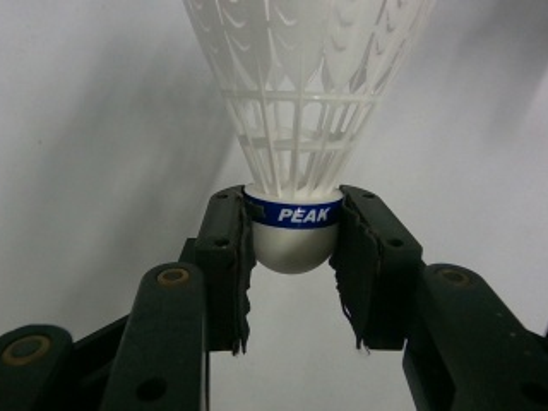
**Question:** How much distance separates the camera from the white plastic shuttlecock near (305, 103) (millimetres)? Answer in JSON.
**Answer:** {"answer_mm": 68}

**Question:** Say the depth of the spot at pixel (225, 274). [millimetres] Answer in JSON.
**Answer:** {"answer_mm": 70}

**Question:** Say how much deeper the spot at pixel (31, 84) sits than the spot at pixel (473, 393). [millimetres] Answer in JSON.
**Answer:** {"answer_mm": 97}

